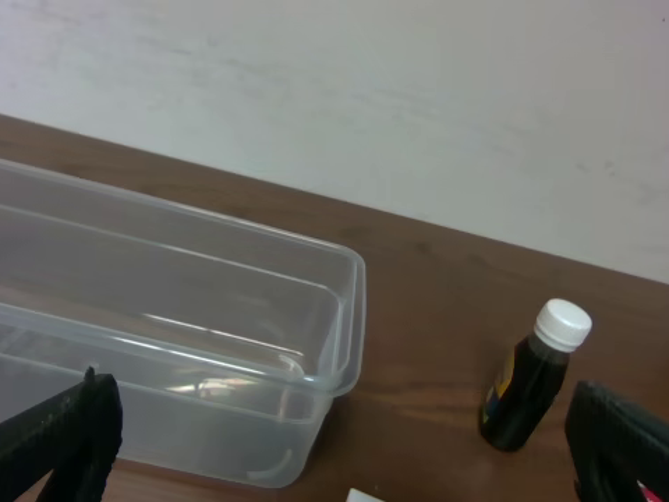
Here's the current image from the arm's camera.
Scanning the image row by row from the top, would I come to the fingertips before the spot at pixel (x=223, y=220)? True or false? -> False.
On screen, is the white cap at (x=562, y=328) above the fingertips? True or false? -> True.
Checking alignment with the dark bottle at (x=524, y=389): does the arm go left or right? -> Right.
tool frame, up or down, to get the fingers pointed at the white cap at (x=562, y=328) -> Down.
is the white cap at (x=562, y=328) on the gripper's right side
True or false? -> True.
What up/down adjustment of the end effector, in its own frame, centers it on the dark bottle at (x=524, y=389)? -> Down: 5.3 inches.
